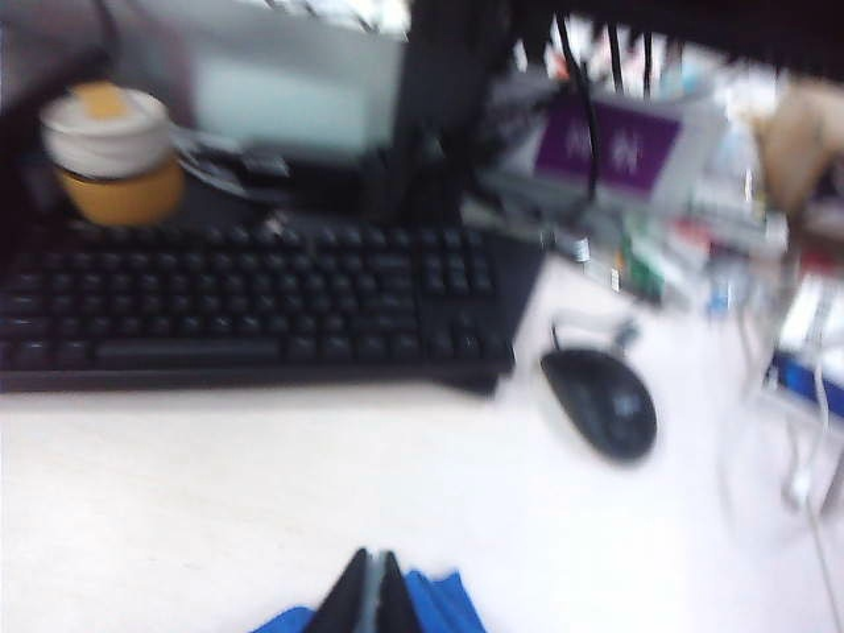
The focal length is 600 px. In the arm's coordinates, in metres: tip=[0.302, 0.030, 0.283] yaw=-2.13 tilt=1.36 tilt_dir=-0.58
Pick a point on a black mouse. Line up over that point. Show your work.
Black mouse: at (600, 401)
Going straight down, the gripper lands: below the image
Error right in the image ≈ 0.150 m
Error up in the image ≈ 0.239 m
Image right, in the arm's axes = (cos(yaw), sin(yaw)) = (cos(-2.13), sin(-2.13)) = (-0.531, -0.848)
Image up, in the arm's axes = (-sin(yaw), cos(yaw)) = (0.848, -0.531)
Move = error right × image right + error up × image up = 0.150 × (-0.531, -0.848) + 0.239 × (0.848, -0.531) = (0.123, -0.254) m
Goal = tip + move = (0.302, 0.030) + (0.123, -0.254) = (0.425, -0.224) m
Distance to move = √(0.123² + (-0.254)²) = 0.282 m
Lined up already (within 0.02 m)? 0.282 ≥ 0.02, so no
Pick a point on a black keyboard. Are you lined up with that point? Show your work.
Black keyboard: at (251, 309)
Going straight down, the gripper lands: below the image
Error right in the image ≈ -0.104 m
Error up in the image ≈ 0.281 m
Image right, in the arm's axes = (cos(yaw), sin(yaw)) = (cos(-2.13), sin(-2.13)) = (-0.531, -0.848)
Image up, in the arm's axes = (-sin(yaw), cos(yaw)) = (0.848, -0.531)
Move = error right × image right + error up × image up = -0.104 × (-0.531, -0.848) + 0.281 × (0.848, -0.531) = (0.294, -0.061) m
Goal = tip + move = (0.302, 0.030) + (0.294, -0.061) = (0.596, -0.031) m
Distance to move = √(0.294² + (-0.061)²) = 0.300 m
Lined up (within 0.02 m)? 0.300 ≥ 0.02, so no
